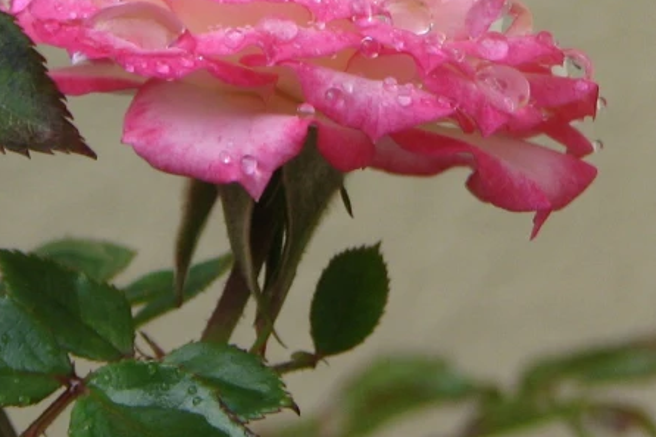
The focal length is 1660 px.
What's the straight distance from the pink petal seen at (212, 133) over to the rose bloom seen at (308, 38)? Around 1.0 centimetres.
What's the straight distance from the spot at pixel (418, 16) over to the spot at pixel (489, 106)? Around 1.0 centimetres.
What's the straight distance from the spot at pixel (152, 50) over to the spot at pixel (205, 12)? Around 0.8 centimetres.
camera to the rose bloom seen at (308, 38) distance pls Around 12.3 centimetres.
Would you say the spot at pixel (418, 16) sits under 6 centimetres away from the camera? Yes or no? No.
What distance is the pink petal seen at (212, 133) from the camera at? Around 12.4 centimetres.
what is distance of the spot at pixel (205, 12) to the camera Around 13.2 centimetres.
